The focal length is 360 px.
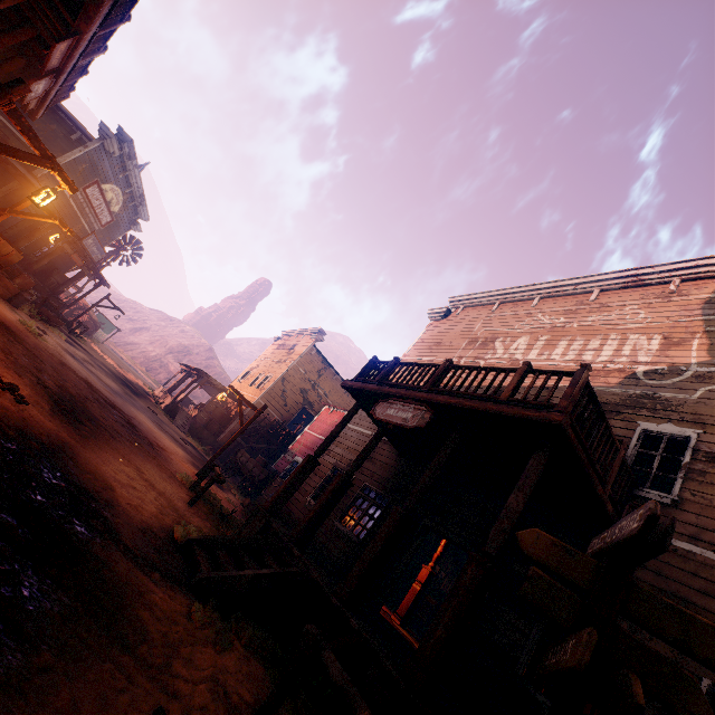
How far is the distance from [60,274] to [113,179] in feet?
23.5

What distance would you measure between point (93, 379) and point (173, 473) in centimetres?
631

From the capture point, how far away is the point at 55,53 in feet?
19.6

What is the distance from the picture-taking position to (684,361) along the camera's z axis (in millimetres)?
8125

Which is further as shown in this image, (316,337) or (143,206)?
(316,337)

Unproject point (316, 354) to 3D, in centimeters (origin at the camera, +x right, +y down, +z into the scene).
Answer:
(-340, -23, 2977)

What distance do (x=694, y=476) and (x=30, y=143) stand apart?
40.7 ft

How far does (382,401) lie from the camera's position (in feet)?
26.6

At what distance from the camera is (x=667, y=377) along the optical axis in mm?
8078

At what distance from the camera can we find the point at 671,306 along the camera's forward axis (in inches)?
374

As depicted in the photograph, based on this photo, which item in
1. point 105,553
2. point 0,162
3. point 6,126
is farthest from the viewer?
point 6,126

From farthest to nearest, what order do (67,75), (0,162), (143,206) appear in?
(143,206), (0,162), (67,75)

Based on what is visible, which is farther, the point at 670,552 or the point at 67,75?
the point at 67,75

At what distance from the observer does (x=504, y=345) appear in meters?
12.5

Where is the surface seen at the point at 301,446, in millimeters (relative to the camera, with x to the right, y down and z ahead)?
(-3447, 5427, 21844)

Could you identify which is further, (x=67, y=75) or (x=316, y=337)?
(x=316, y=337)

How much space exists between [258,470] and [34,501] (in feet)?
49.8

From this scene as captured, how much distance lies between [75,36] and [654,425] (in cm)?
1252

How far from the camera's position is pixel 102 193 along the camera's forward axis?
2022 centimetres

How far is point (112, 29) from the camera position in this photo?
6.66 m

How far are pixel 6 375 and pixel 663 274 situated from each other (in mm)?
15678

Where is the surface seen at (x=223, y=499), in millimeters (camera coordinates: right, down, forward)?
(-4674, 4987, 12516)

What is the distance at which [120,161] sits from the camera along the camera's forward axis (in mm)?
19141
